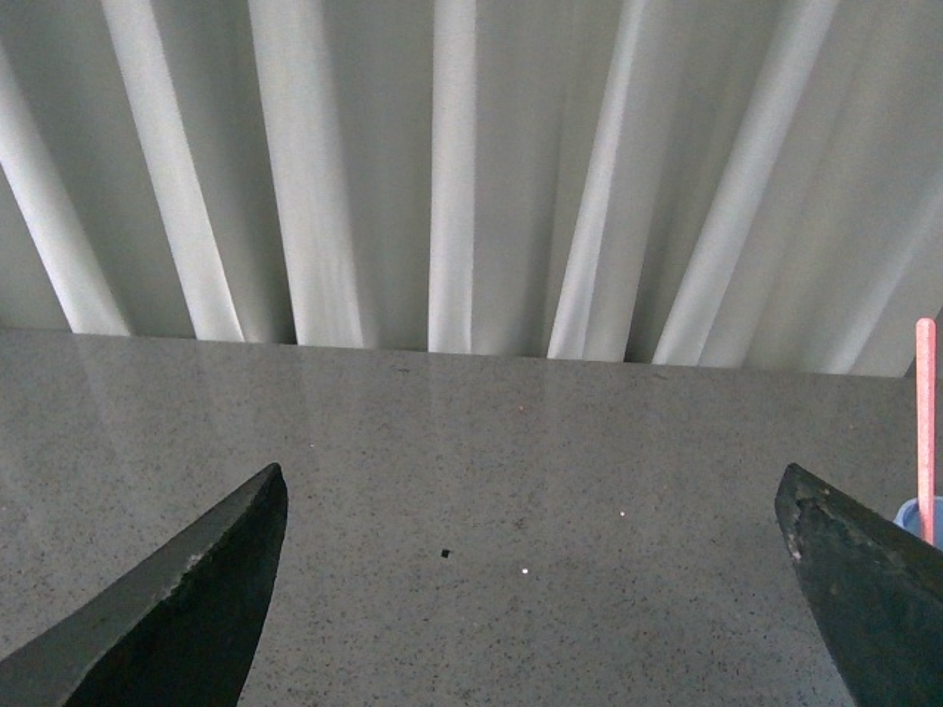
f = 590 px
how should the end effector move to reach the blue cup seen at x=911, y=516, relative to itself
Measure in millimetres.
right 250, down 180, forward 173
